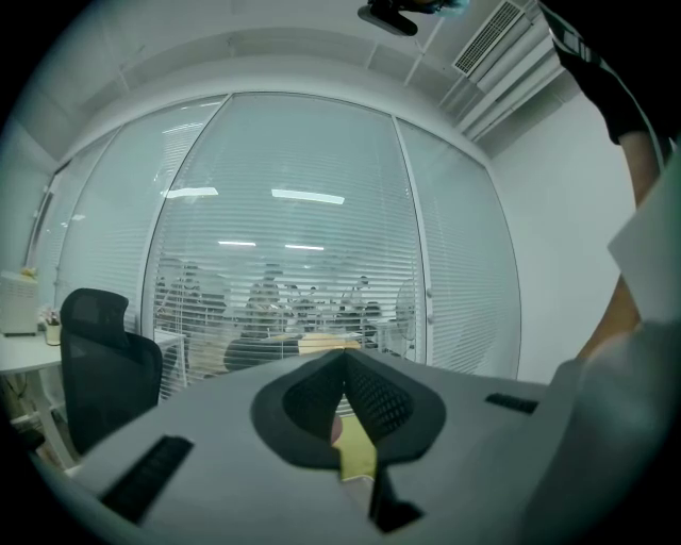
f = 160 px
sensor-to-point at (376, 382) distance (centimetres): 7.1
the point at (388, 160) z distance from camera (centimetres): 69.7
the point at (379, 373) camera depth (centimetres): 7.0
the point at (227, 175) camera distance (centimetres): 49.3
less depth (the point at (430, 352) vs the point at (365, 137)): point at (430, 352)
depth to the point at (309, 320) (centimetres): 48.8
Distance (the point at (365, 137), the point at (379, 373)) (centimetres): 98.1
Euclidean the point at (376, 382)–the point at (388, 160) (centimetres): 90.3
